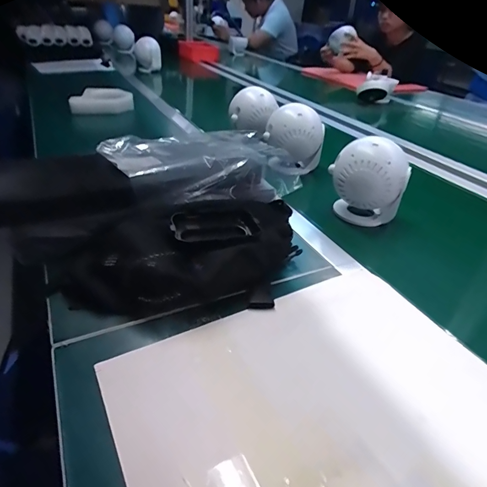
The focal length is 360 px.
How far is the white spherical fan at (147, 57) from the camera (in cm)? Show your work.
Edges: (147, 36), (147, 73)
Real size ≈ 15.8 cm
Apparent size = 73 − 36 = 37 px
Distance from the camera = focal length × real size ÷ apparent size = 360 × 15.8 ÷ 37 = 153.7 cm
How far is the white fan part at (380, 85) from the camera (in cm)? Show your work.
Edges: (358, 86), (389, 101)
Real size ≈ 13.0 cm
Apparent size = √((389 − 358)² + (101 − 86)²) = 34 px
Distance from the camera = focal length × real size ÷ apparent size = 360 × 13.0 ÷ 34 = 137.6 cm
